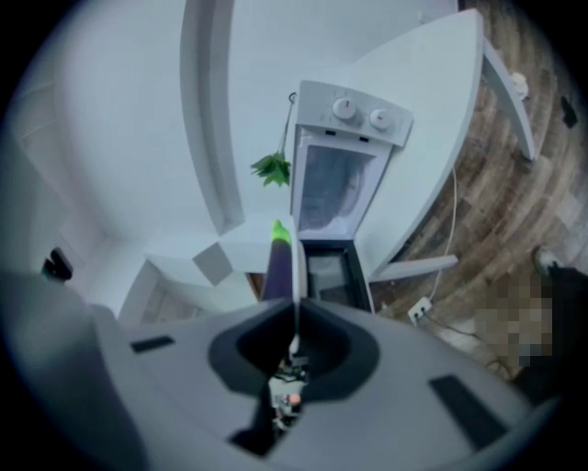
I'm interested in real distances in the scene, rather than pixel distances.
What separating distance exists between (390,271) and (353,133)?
48.8 cm

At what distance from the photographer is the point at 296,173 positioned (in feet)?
1.015

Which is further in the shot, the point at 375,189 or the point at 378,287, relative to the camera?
the point at 378,287

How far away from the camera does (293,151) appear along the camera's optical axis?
271 millimetres

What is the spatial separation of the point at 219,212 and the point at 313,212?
2.153 ft

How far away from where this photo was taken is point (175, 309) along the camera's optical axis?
7.232ft

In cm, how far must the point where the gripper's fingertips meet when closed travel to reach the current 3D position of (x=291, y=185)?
27.9

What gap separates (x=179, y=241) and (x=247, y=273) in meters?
0.751

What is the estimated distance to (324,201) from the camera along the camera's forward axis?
633 millimetres

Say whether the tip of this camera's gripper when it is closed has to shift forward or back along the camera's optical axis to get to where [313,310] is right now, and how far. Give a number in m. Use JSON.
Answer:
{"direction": "back", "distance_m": 0.023}

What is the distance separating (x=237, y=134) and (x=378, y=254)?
80.9 cm

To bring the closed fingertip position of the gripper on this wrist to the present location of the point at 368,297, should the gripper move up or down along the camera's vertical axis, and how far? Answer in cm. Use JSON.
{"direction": "down", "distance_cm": 13.5}

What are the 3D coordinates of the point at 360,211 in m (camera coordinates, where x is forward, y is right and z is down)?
(0.403, 0.197, -0.067)

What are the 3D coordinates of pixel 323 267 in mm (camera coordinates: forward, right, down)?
(430, 87, 110)

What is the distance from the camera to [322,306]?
85 millimetres

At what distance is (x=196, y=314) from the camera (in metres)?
2.556

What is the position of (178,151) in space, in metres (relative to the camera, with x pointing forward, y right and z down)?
(0.472, -0.547, -0.378)

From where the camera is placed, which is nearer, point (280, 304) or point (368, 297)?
point (280, 304)

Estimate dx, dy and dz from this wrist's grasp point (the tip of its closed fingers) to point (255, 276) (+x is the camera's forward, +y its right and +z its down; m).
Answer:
(1.520, -0.495, 0.485)

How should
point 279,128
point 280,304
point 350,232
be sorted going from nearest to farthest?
point 280,304, point 350,232, point 279,128

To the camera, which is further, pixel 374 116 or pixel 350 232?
pixel 350 232

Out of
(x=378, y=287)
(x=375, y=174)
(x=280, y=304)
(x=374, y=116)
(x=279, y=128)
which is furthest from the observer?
(x=378, y=287)

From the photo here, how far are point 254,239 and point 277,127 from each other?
0.661m

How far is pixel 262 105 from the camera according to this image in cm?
50.4

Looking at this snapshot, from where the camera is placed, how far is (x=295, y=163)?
0.956 feet

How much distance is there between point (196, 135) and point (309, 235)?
2.344 ft

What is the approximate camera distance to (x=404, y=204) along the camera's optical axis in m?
0.259
